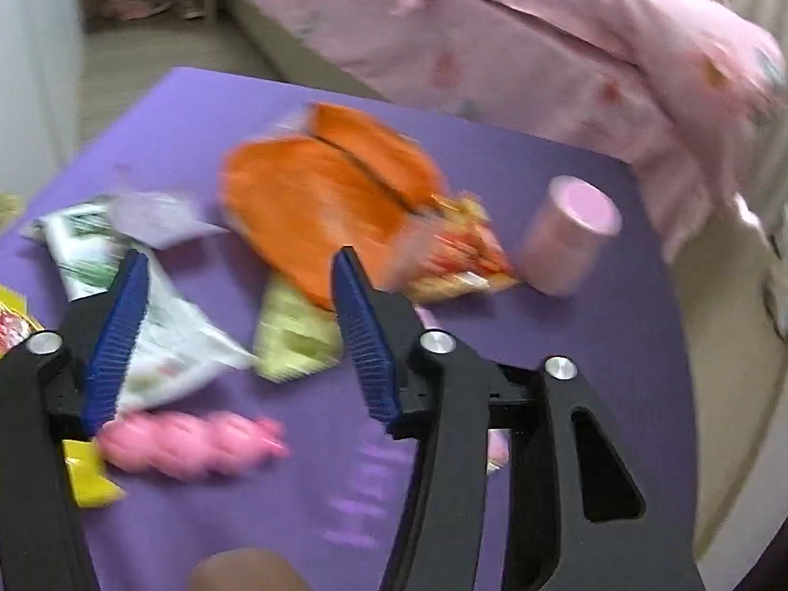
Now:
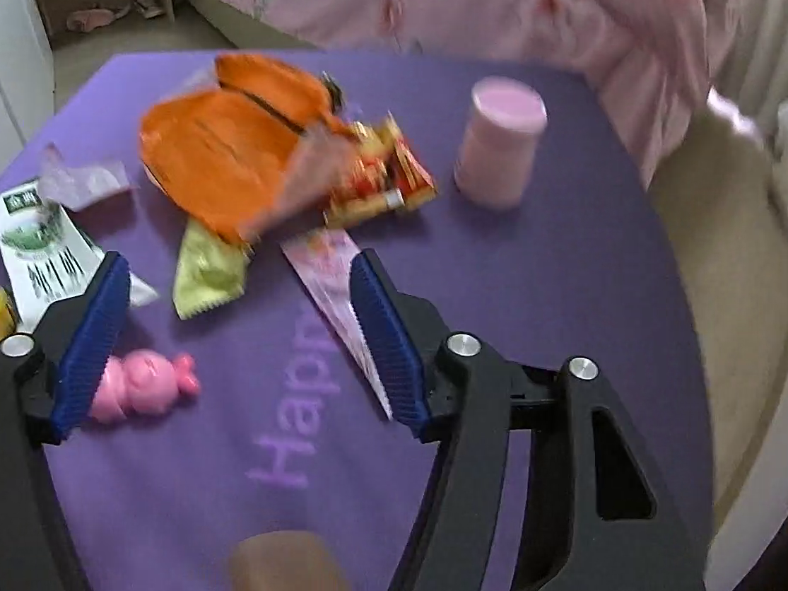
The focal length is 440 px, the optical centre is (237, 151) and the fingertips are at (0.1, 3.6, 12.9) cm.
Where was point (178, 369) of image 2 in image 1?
[263, 433]
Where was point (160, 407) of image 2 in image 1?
[244, 470]
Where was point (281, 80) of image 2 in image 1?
[383, 145]
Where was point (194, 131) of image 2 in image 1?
[286, 181]
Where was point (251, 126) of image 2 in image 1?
[346, 187]
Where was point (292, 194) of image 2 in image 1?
[388, 268]
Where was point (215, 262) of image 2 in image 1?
[311, 330]
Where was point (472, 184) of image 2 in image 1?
[538, 272]
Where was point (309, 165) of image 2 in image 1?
[405, 239]
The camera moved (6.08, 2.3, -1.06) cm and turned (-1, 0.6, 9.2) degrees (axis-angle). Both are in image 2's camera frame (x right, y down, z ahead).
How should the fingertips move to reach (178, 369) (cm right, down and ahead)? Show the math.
Same point in image 1: (263, 433)
Lens distortion: too large to triangulate
Depth by eye ~ 18.9 cm
Right of the camera ~ -2.8 cm
Down from the camera ~ 10.3 cm
Offset = (right, down, depth) - fingertips = (-2.8, 10.3, 18.9) - (0.1, 3.6, 12.9) = (-2.9, 6.7, 6.0) cm
Between the fingers? no
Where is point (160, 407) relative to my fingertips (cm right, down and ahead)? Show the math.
Same point in image 1: (244, 470)
Lens distortion: too large to triangulate
Depth by eye ~ 17.9 cm
Right of the camera ~ -3.6 cm
Down from the camera ~ 12.0 cm
Offset = (right, down, depth) - fingertips = (-3.6, 12.0, 17.9) - (0.1, 3.6, 12.9) = (-3.7, 8.4, 5.0) cm
Between the fingers? no
